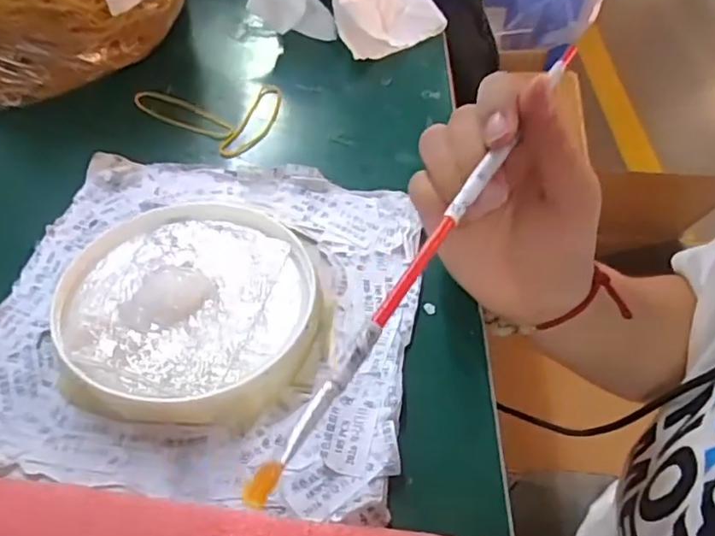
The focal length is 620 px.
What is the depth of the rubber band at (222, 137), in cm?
41.5
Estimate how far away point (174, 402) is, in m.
0.285
